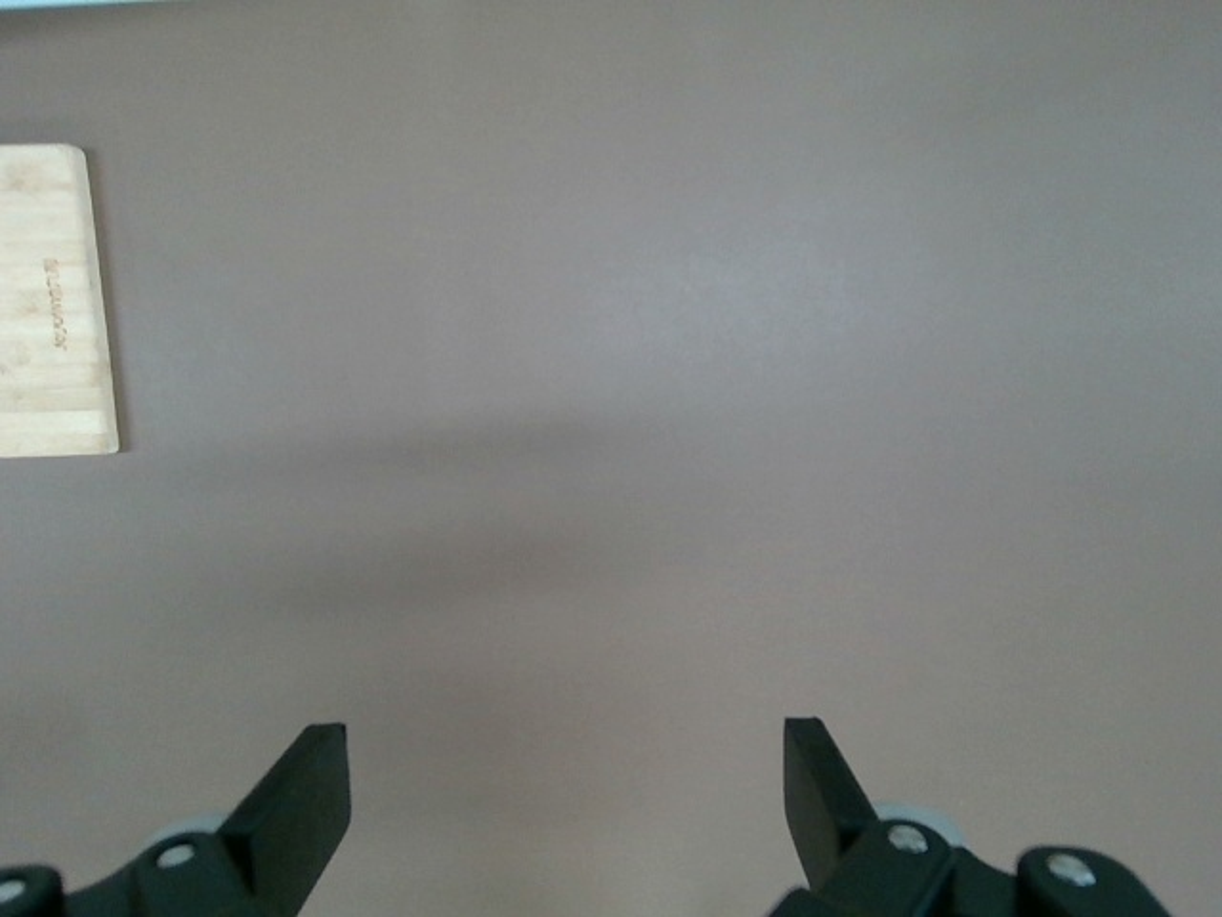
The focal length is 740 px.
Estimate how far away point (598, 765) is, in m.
0.648
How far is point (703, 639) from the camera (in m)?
0.632
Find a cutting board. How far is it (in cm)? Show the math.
Location: (58, 390)
Edge pixels: (59, 146), (59, 453)
Apparent size = 453 − 146 = 307 px
Physical size ≈ 24.0 cm
Distance from the camera = focal length × physical size / apparent size = 740 × 24.0 / 307 = 57.9 cm
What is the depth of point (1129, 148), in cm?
57.3
